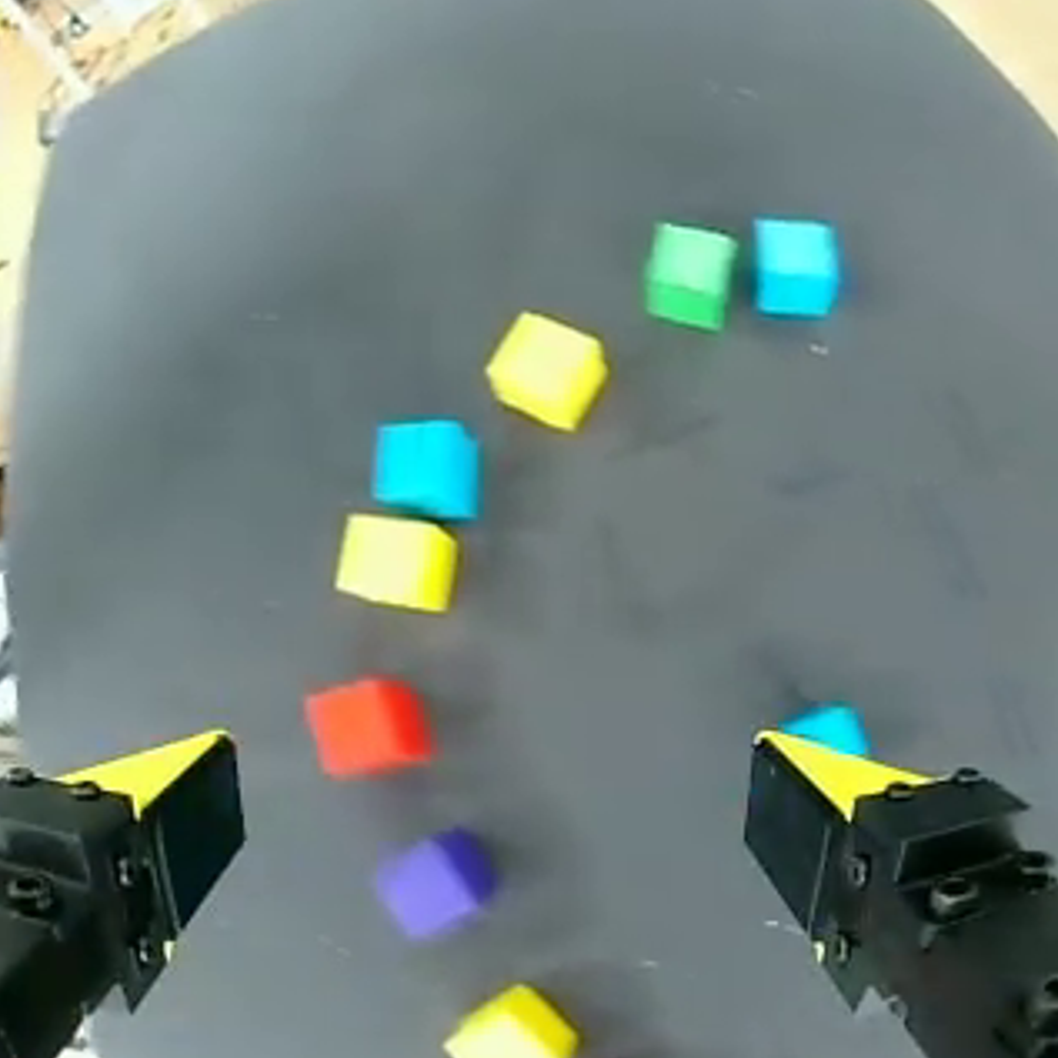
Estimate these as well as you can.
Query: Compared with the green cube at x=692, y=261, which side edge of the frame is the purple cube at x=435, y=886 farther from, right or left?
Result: right
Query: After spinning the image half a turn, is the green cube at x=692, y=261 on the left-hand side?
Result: yes
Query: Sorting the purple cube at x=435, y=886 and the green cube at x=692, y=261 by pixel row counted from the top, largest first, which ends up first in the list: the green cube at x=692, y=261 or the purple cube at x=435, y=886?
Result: the purple cube
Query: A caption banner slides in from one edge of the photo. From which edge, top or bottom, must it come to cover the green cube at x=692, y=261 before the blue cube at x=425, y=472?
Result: top
